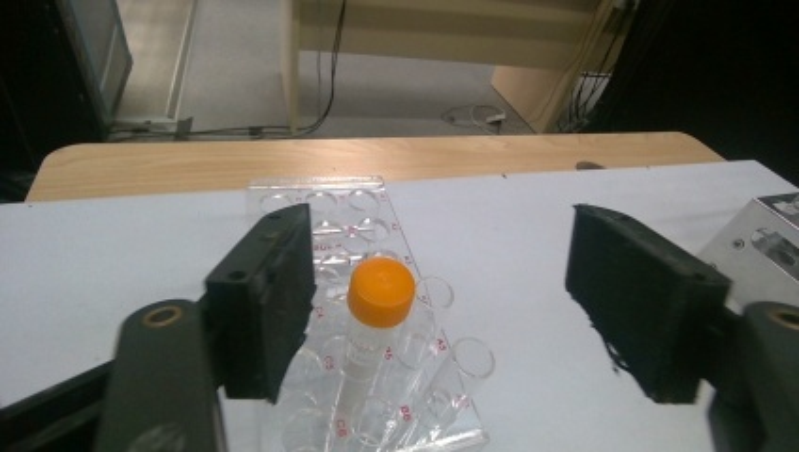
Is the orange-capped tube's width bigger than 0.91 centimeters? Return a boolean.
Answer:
True
